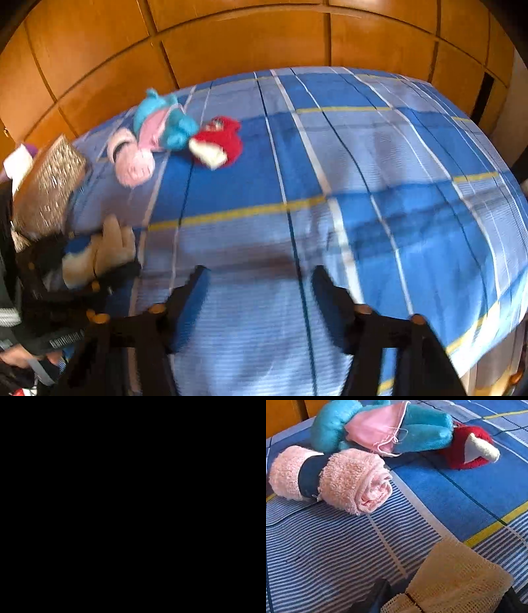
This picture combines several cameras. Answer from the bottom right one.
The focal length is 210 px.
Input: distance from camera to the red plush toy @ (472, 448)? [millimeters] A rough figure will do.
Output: 164
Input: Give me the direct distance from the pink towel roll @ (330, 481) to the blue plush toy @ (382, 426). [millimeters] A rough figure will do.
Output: 64
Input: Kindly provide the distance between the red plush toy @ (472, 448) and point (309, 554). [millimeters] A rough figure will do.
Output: 151
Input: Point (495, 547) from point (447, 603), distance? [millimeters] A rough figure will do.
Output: 60
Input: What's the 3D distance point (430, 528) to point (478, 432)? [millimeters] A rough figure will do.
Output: 98
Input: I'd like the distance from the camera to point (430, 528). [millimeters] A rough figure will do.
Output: 147
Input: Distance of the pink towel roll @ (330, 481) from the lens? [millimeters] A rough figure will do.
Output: 153
